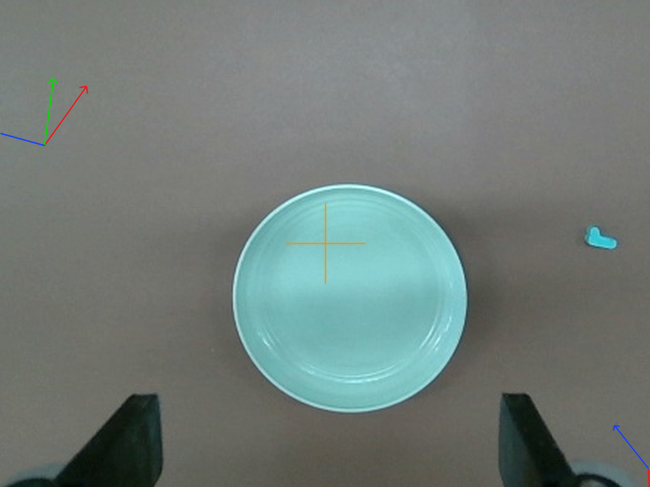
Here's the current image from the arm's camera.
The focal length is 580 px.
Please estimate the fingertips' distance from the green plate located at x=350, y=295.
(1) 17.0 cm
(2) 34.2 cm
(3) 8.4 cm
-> (2)
